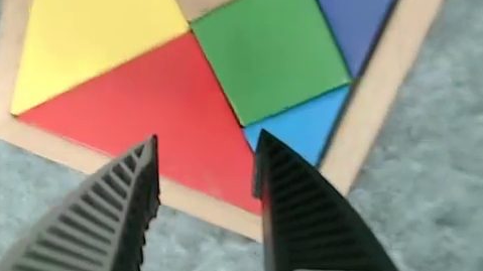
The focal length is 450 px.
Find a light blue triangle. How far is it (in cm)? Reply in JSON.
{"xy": [304, 123], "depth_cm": 14.6}
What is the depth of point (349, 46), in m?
0.137
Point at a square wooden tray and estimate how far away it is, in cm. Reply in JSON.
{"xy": [397, 33], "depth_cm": 13.4}
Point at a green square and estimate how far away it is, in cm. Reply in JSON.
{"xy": [274, 43], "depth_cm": 14.0}
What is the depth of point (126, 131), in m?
0.158
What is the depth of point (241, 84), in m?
0.145
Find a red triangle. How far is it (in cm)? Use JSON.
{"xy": [157, 112], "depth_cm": 15.4}
